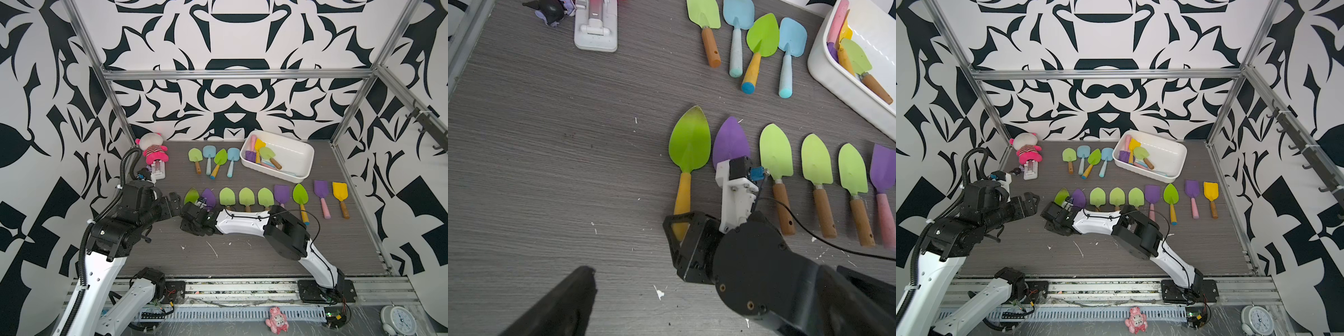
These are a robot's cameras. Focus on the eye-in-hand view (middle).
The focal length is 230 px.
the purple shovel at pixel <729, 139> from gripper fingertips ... 0.32 meters
